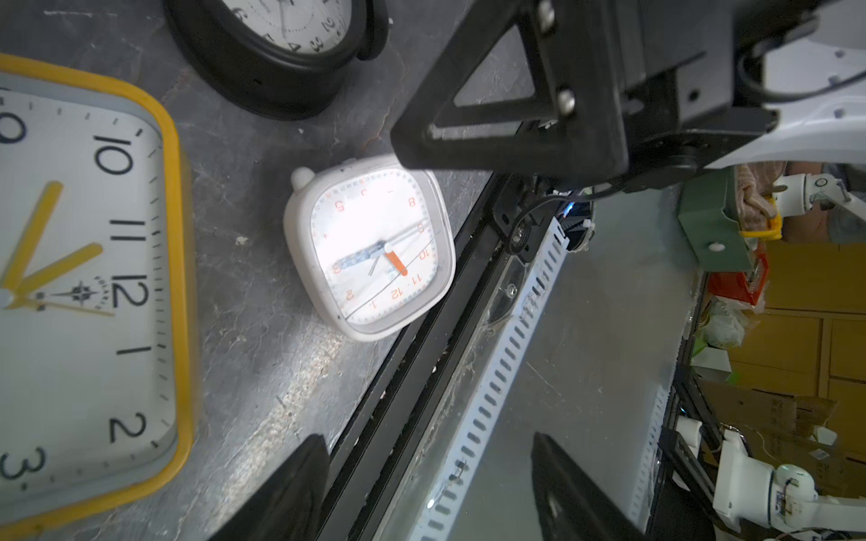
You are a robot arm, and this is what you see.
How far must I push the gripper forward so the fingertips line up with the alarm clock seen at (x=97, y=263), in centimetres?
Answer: About 4.2cm.
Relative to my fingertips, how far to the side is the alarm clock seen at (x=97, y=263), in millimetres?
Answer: Left: 127mm.
